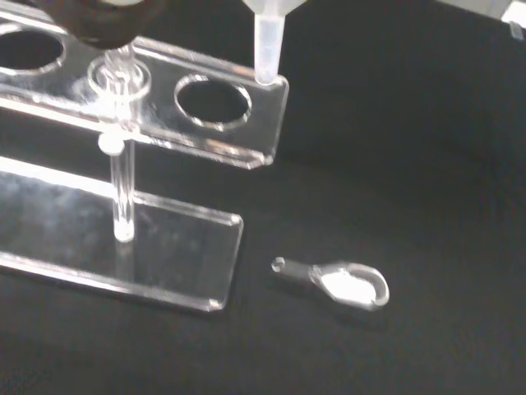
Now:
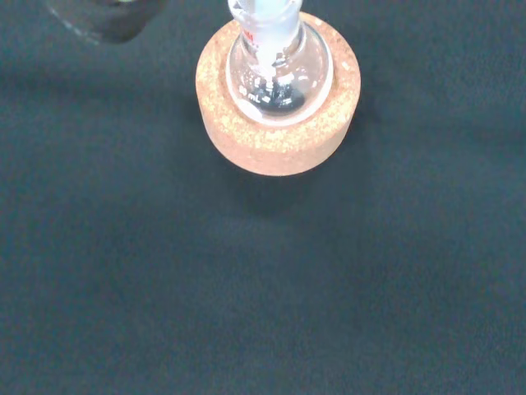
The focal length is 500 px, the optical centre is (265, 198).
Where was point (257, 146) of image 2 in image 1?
out of view
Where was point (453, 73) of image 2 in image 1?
out of view
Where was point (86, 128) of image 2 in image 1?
out of view
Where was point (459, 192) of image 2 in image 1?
out of view
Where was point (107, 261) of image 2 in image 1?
out of view
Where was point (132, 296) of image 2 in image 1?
out of view
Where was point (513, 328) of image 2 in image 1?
out of view
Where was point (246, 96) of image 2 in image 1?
out of view
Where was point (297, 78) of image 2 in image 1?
out of view
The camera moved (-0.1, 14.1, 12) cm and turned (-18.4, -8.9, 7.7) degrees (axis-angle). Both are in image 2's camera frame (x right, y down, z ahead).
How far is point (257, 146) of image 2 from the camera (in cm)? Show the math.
Same point in image 1: out of view, so can't triangulate
Estimated depth ≈ 22.7 cm
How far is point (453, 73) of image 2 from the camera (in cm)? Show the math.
Same point in image 1: out of view, so can't triangulate
Estimated depth ≈ 27.2 cm
